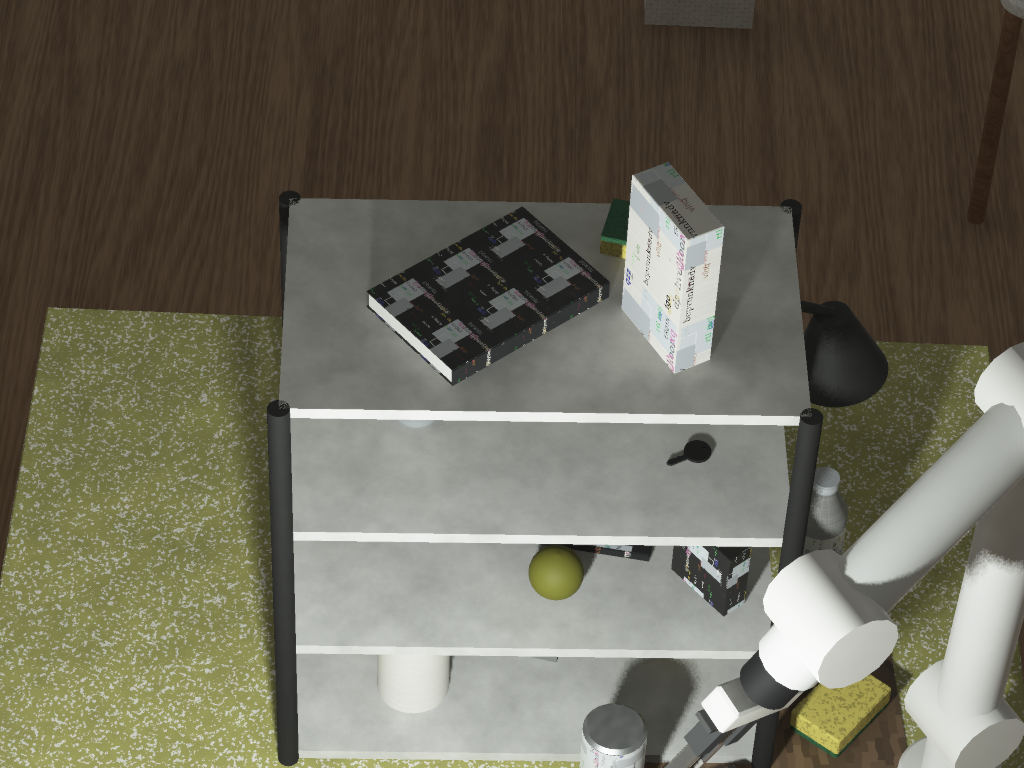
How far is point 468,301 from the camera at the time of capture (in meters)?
3.130

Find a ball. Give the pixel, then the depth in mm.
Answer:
(556, 572), 3322 mm

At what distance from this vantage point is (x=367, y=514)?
320.1 centimetres

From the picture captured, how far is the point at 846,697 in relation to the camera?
3.488 meters

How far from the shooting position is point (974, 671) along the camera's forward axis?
324.5cm

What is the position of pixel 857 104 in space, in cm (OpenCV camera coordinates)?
(56.5, -45.7, 537.7)

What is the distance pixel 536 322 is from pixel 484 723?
551 mm

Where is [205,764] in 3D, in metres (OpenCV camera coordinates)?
(-0.321, 0.398, 3.440)

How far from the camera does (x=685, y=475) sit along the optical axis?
3.250 m

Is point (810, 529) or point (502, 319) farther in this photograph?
point (810, 529)

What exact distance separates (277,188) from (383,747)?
189.7 cm

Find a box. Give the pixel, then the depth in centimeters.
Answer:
[672, 267], 302.3 centimeters

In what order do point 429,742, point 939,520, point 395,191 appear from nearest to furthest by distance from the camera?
point 939,520, point 429,742, point 395,191

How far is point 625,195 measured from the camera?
5210 mm

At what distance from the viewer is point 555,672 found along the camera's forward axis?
352.0 centimetres

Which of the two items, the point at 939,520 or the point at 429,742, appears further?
the point at 429,742

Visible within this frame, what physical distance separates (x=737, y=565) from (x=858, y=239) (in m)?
1.924

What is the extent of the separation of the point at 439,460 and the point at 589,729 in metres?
0.323

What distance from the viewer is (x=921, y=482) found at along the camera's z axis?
2976 mm
